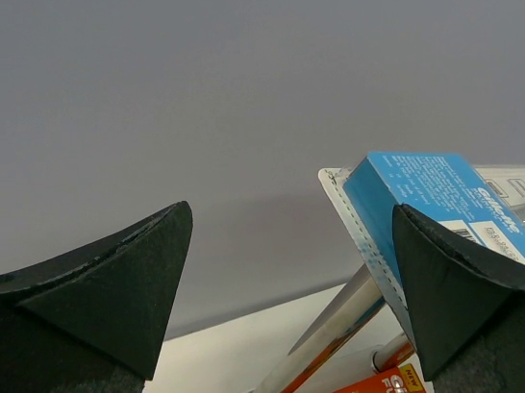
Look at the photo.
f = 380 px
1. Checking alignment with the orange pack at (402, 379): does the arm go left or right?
right
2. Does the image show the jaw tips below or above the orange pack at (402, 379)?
above
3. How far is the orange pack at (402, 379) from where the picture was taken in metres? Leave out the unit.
0.406
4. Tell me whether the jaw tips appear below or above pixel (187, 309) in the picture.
above
